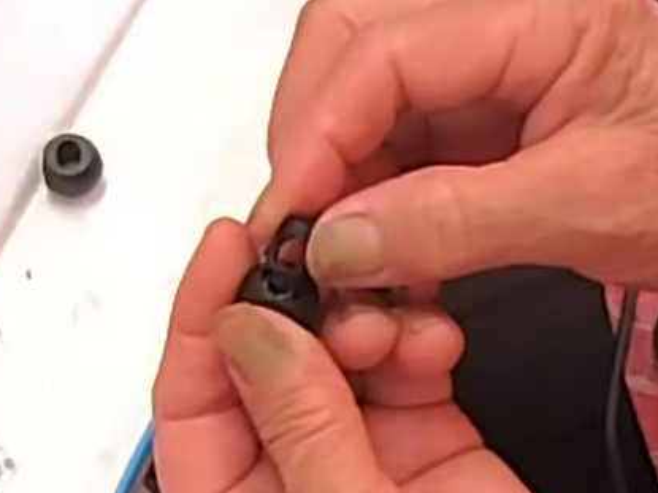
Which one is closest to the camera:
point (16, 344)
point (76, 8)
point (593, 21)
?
point (593, 21)

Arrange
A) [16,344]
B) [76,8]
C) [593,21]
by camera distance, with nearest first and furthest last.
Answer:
[593,21]
[16,344]
[76,8]

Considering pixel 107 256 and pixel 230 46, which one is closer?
pixel 107 256

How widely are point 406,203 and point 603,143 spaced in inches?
1.62

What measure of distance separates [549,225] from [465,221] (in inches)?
0.66

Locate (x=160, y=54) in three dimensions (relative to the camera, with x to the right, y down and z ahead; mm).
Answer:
(-52, -59, 384)

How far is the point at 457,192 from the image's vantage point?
26.1cm

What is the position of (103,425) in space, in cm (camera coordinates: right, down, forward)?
(-6.1, 4.8, 32.9)

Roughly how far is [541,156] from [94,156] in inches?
5.80

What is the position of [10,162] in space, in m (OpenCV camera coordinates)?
(-0.093, -0.024, 0.357)

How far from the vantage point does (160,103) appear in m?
0.376

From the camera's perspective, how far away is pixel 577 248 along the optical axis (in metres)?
0.260

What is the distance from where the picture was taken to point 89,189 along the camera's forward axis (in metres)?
0.360

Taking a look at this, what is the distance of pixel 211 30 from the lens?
15.40 inches

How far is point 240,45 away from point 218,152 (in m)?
0.039

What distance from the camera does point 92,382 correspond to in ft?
1.095

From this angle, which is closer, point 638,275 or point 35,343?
point 638,275

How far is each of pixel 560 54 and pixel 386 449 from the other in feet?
0.323

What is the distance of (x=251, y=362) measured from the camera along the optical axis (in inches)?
10.56

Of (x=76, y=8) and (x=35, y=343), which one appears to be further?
(x=76, y=8)

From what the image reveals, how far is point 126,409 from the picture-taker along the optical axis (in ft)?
1.085

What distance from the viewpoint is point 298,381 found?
265 millimetres

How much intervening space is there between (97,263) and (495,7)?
0.143 metres
